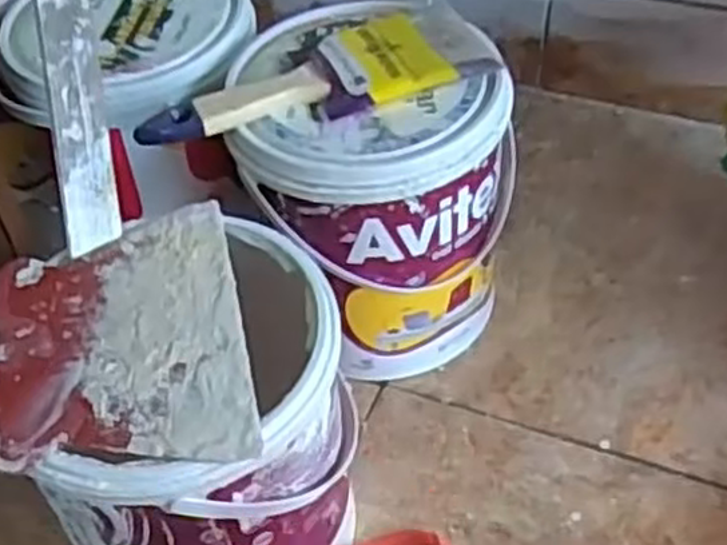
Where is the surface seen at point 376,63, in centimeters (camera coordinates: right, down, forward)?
(0.7, -12.7, 59.7)

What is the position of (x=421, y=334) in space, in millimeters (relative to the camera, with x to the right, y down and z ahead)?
(40, 44, 664)

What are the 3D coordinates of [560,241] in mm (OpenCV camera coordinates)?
(160, -24, 783)

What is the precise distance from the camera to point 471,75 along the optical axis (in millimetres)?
597

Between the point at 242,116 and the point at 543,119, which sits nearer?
the point at 242,116

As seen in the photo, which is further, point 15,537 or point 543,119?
point 543,119

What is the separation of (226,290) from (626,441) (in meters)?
0.313

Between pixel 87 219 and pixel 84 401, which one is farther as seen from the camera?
pixel 87 219

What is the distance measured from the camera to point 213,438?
0.427 m

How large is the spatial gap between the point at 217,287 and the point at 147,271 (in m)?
0.041

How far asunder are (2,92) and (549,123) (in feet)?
1.533

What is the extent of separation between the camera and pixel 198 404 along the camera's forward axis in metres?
0.443

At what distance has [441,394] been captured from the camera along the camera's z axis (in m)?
0.683

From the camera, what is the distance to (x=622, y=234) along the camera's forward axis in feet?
2.587

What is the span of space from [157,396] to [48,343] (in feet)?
0.230

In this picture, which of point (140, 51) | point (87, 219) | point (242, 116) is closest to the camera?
point (87, 219)

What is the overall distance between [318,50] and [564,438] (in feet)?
1.004

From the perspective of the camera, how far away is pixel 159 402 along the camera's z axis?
0.445 meters

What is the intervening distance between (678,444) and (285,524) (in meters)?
0.295

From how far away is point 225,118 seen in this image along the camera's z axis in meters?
0.585

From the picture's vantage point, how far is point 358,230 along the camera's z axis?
590 millimetres

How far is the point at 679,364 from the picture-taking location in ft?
2.269

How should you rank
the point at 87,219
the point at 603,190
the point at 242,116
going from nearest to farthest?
the point at 87,219, the point at 242,116, the point at 603,190
